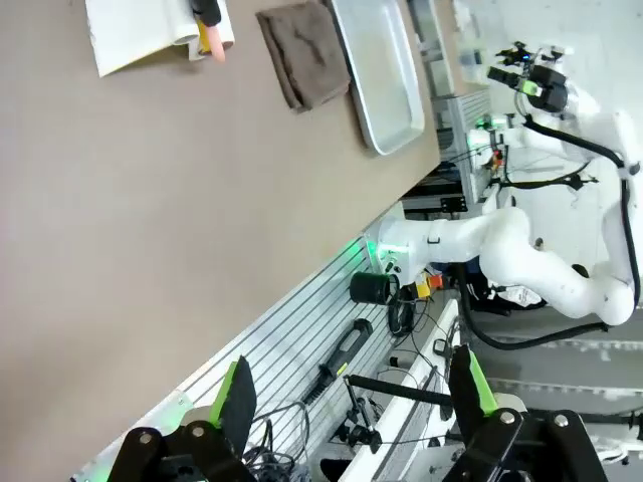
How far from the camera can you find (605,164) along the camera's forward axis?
267.5cm

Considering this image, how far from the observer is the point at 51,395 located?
0.25 meters

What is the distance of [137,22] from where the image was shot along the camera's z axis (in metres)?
0.25

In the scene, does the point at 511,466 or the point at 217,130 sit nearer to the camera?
the point at 511,466

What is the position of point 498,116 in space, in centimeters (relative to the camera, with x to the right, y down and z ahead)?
(123.9, -105.2, 231.6)

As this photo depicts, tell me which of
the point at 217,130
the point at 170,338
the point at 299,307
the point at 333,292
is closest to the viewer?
the point at 170,338

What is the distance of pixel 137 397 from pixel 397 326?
0.84 m

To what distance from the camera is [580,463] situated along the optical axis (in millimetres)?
67

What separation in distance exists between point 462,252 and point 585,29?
3096 millimetres

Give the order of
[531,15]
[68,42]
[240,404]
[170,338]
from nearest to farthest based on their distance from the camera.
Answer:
1. [240,404]
2. [68,42]
3. [170,338]
4. [531,15]

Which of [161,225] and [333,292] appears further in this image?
[333,292]

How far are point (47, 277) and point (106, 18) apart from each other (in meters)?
0.25

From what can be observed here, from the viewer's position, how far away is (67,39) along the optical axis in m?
0.23

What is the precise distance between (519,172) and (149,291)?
3.20m

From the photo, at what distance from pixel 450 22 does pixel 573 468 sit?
215.7 cm

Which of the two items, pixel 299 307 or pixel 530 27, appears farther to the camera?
pixel 530 27

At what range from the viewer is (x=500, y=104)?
267.9 centimetres

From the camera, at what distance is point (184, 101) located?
0.36 meters

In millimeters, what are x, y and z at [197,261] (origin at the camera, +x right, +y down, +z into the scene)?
(-148, 1, 390)

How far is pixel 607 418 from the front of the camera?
16.54 inches

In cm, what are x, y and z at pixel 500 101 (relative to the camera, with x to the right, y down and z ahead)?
(146.6, -135.8, 266.5)

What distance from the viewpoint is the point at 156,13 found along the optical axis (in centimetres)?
25.0

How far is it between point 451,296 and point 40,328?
1236mm
